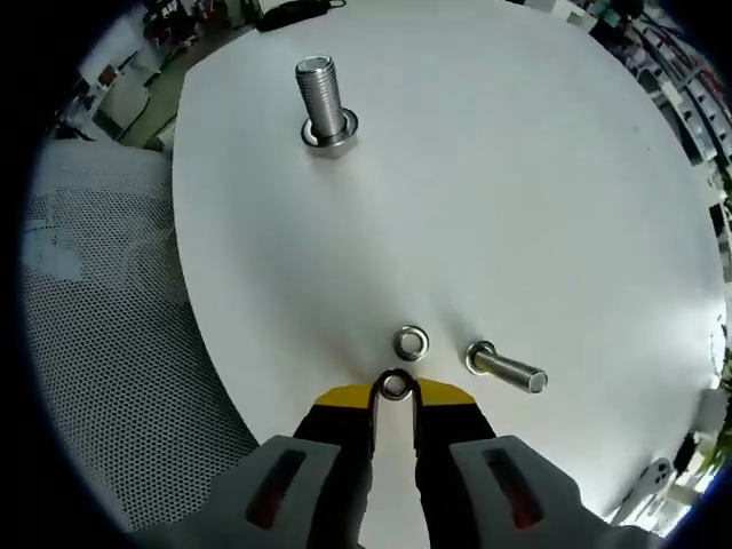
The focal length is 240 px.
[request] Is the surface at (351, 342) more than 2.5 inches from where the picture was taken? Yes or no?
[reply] yes
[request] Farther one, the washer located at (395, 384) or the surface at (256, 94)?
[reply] the surface at (256, 94)
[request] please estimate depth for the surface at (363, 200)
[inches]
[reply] about 5.4 inches
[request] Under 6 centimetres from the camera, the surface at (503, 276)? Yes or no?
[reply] no
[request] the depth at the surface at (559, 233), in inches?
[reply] about 5.4 inches
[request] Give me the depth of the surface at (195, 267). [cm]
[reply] about 13.1 centimetres
